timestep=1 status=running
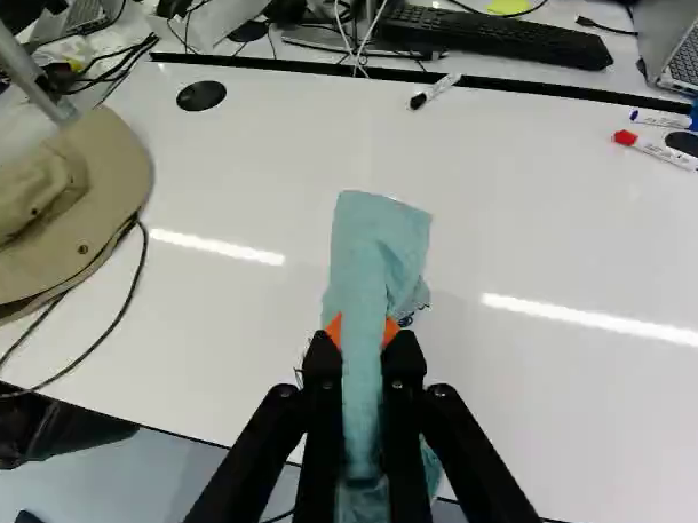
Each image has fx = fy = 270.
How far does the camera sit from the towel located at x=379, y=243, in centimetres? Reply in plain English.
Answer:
Relative to the camera, the towel located at x=379, y=243 sits at a depth of 14.5 cm.
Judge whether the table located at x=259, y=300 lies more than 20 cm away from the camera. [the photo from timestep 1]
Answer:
Yes.
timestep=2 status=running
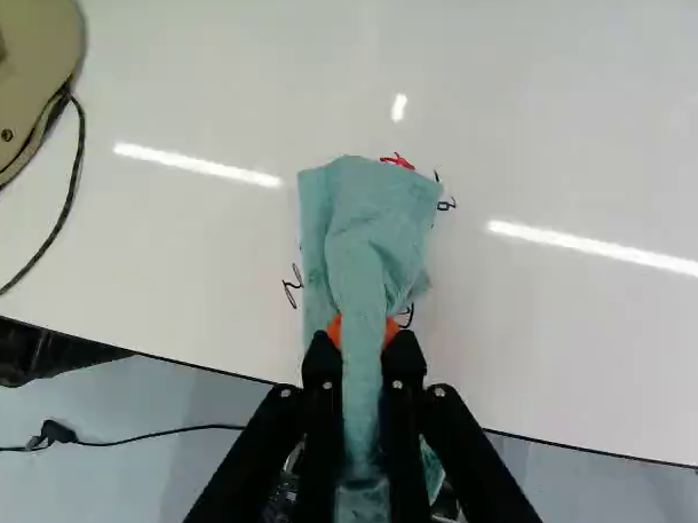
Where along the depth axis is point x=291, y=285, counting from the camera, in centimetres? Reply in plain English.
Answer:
From the lens, point x=291, y=285 is about 23.1 cm away.
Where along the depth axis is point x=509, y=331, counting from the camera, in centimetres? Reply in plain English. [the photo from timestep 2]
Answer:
Along the camera's viewing axis, point x=509, y=331 is 21.1 cm out.
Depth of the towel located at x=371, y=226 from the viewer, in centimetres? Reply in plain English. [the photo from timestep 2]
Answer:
Along the camera's viewing axis, the towel located at x=371, y=226 is 15.5 cm out.
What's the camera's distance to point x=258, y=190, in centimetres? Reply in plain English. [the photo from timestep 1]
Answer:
The distance from the camera to point x=258, y=190 is 40.2 cm.
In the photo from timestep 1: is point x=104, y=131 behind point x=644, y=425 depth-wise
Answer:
Yes.
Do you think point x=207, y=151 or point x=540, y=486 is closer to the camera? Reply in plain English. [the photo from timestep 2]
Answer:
Of point x=207, y=151 and point x=540, y=486, the shallower in depth is point x=207, y=151.
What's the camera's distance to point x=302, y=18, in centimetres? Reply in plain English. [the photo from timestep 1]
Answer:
From the lens, point x=302, y=18 is about 57.8 cm away.
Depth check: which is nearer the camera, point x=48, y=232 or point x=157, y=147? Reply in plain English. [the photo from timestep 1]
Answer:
Between point x=48, y=232 and point x=157, y=147, the one more in the foreground is point x=48, y=232.
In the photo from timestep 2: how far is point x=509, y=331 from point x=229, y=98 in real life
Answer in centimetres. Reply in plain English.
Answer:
Point x=509, y=331 lies at a distance from point x=229, y=98 of about 33.2 cm.
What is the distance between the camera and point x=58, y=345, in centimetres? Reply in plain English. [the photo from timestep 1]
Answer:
The picture puts point x=58, y=345 at a depth of 30.9 cm.
